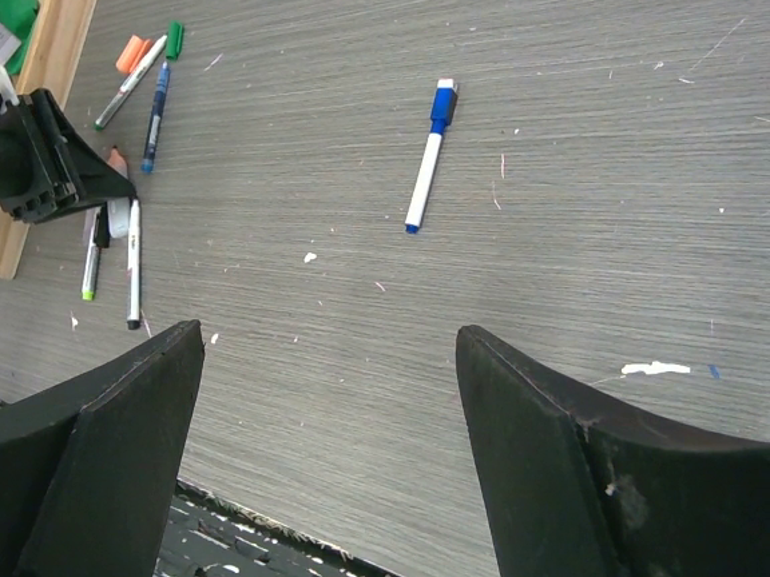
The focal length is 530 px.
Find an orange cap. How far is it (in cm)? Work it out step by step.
Position in the image: (138, 46)
Edges: (122, 72), (142, 39)
Apparent span = sqrt((142 - 122)**2 + (72 - 39)**2) = 39 px
Real span ~ 4.1 cm
Depth = focal length * real span / apparent span = 530 * 4.1 / 39 = 55.7 cm
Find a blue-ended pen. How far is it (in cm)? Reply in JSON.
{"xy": [147, 164], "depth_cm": 51.4}
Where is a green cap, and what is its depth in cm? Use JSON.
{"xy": [177, 31], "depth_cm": 53.5}
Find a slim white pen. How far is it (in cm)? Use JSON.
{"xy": [135, 205], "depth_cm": 51.1}
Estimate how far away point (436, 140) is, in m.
0.36
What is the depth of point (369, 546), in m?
0.33
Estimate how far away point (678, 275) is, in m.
0.28
